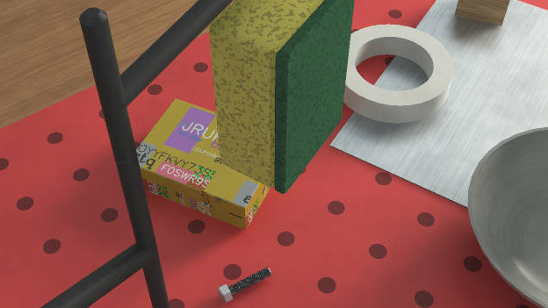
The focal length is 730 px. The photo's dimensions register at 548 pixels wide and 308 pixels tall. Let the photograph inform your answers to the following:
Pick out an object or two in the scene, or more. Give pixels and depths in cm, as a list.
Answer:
- box (196,167): 61.3 cm
- sponge (281,69): 29.2 cm

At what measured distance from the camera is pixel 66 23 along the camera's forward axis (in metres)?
1.82

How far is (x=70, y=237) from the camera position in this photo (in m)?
0.61

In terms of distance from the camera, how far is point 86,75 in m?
1.70

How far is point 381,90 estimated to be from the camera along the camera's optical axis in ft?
2.24

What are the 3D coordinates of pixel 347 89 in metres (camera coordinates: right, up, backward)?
(0.069, 0.061, -0.688)

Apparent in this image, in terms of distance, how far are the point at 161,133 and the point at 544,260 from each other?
335mm

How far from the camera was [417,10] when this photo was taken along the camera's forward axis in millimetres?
796

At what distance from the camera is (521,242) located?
599mm

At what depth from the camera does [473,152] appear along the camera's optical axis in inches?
26.23

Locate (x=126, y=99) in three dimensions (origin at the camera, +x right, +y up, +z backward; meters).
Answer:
(-0.053, 0.020, -0.262)

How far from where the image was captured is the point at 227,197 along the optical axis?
1.946 feet

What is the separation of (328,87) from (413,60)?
41.7 centimetres
